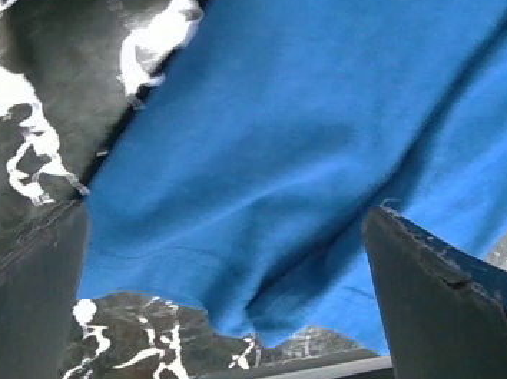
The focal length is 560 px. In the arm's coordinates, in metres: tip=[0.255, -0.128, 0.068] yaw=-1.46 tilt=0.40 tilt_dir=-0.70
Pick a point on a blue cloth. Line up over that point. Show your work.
Blue cloth: at (448, 6)
Going straight down, the gripper lands at: (180, 113)
Offset right in the image ≈ 0.097 m
Offset up in the image ≈ 0.030 m
Image right, in the arm's axes = (cos(yaw), sin(yaw)) = (cos(-1.46), sin(-1.46)) = (0.111, -0.994)
Image up, in the arm's axes = (-sin(yaw), cos(yaw)) = (0.994, 0.111)
Move = offset right × image right + offset up × image up = 0.097 × (0.111, -0.994) + 0.030 × (0.994, 0.111) = (0.041, -0.093) m
New position = tip + move = (0.255, -0.128) + (0.041, -0.093) = (0.296, -0.221) m
Length of the move = √(0.041² + (-0.093)²) = 0.102 m
Lined up to begin with (within 0.02 m)? 0.102 ≥ 0.02, so no
